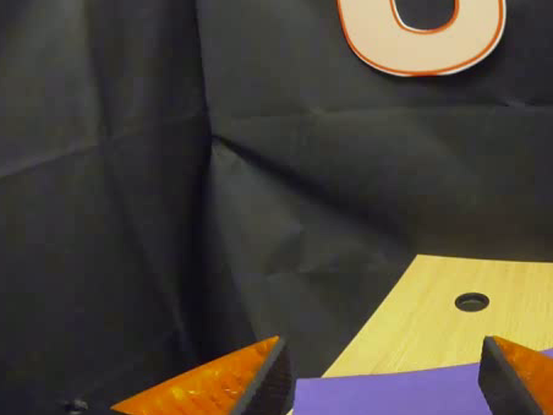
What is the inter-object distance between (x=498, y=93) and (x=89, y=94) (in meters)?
0.753

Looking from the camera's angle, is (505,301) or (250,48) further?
(250,48)

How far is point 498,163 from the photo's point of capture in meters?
0.582

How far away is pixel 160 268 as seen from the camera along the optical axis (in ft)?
2.843

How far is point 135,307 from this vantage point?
2.646ft

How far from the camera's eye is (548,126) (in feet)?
1.628

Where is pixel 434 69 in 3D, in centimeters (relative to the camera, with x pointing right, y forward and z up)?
(25.9, 58.0, 26.5)

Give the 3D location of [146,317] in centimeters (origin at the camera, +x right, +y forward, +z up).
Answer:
(-30.6, 82.8, -28.2)

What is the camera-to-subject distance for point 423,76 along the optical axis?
60.0 cm

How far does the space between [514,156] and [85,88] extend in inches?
31.91

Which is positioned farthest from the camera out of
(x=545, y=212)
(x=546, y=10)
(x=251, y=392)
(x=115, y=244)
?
(x=115, y=244)

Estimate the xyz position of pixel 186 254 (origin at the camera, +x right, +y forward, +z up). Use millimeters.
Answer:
(-222, 932, -128)

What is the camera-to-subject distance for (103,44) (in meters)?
0.692

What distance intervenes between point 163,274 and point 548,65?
2.937 feet

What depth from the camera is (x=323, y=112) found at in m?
0.776

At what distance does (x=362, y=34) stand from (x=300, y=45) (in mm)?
153

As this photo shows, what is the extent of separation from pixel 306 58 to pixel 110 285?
0.668m

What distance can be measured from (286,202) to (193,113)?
0.337 m

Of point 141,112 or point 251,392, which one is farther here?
point 141,112

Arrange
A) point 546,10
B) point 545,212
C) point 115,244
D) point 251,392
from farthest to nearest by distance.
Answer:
point 115,244 → point 545,212 → point 546,10 → point 251,392

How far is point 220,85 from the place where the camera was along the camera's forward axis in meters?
0.921

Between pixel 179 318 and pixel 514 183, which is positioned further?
pixel 179 318

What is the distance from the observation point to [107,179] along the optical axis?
0.749m
